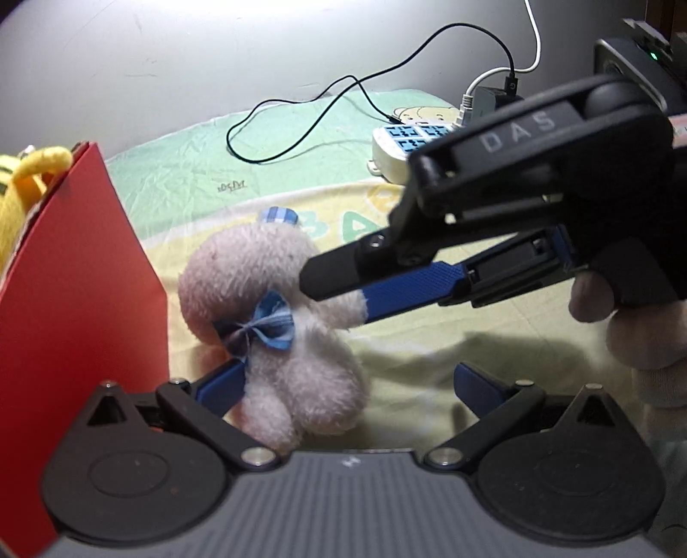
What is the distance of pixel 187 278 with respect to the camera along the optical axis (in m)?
0.142

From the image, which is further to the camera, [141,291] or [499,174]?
[141,291]

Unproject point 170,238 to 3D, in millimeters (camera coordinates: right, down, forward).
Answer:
(-165, -43, 251)

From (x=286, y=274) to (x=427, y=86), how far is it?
22.91 inches

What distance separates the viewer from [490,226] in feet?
0.251

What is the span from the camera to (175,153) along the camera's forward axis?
0.376 meters

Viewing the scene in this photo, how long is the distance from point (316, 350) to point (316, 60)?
51.5 centimetres

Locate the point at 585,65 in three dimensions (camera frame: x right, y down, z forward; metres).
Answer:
(0.657, -0.627, 0.559)

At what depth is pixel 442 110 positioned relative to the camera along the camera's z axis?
45.0 centimetres

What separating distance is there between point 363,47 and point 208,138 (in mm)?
309

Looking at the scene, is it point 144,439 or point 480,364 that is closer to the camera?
point 144,439

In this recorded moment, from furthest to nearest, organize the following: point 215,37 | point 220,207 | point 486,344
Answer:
point 215,37
point 220,207
point 486,344

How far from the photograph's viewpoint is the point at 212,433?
66 mm

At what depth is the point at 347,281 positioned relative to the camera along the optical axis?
10.4 centimetres

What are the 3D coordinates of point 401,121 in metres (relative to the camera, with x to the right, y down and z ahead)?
(0.064, -0.225, 0.396)

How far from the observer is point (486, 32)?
0.655 ft

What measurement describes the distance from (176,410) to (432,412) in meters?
0.126

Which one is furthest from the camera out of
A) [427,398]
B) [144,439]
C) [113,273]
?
[427,398]

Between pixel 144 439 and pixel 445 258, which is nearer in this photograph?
pixel 144 439

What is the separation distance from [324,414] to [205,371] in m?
0.089

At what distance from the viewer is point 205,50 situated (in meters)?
0.361

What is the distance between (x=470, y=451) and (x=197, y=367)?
16.3 cm

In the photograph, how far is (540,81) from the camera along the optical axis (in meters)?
0.583
